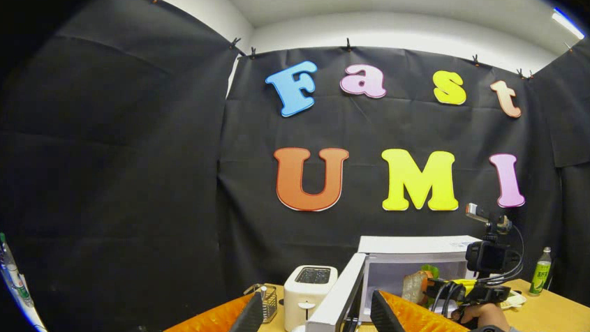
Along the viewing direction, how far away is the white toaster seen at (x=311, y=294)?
38.4cm.
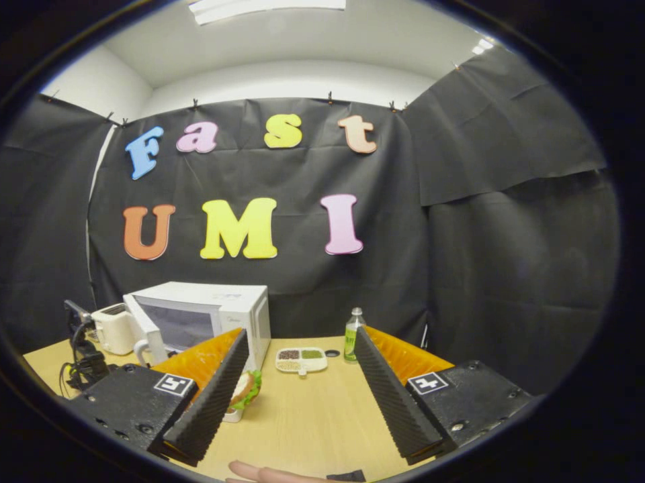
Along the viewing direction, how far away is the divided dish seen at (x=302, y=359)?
60.8cm.
